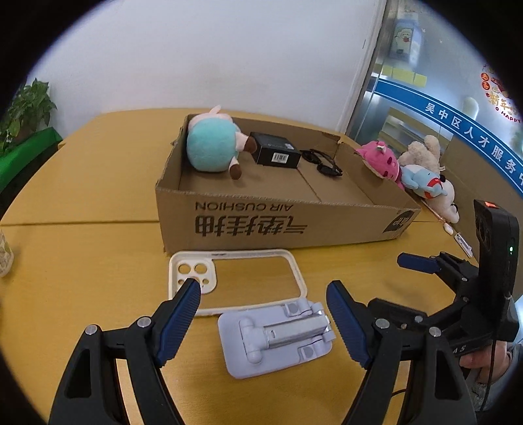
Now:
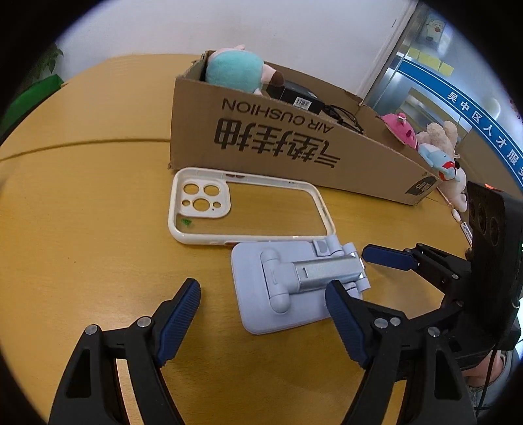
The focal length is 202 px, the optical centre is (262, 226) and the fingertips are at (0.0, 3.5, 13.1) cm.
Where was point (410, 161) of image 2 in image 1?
[379, 207]
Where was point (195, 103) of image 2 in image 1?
[173, 208]
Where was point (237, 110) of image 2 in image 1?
[208, 208]
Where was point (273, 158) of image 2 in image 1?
[247, 237]
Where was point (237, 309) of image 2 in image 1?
[224, 361]
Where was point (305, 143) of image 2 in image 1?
[272, 221]
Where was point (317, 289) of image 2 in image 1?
[286, 344]
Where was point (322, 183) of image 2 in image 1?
[297, 246]
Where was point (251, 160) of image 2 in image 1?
[229, 240]
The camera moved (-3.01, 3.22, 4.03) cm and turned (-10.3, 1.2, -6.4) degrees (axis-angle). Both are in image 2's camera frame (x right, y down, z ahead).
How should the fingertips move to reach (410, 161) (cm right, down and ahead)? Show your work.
Match in image 1: (379, 207)
Lens distortion: too large to triangulate
Estimated depth ≈ 19.7 cm
Right of the camera ≈ 18.8 cm
Down from the camera ≈ -8.2 cm
From the fingertips = (right, down, depth) − fingertips = (18.8, -8.2, 19.7) − (0.0, 3.5, 13.1) = (18.8, -11.7, 6.6) cm
Between the fingers? no
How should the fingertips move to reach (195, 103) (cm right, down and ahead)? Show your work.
Match in image 1: (173, 208)
Lens distortion: too large to triangulate
Estimated depth ≈ 11.7 cm
Right of the camera ≈ -4.7 cm
Down from the camera ≈ -8.6 cm
From the fingertips = (right, down, depth) − fingertips = (-4.7, -8.6, 11.7) − (0.0, 3.5, 13.1) = (-4.7, -12.1, -1.4) cm
Between the fingers? no
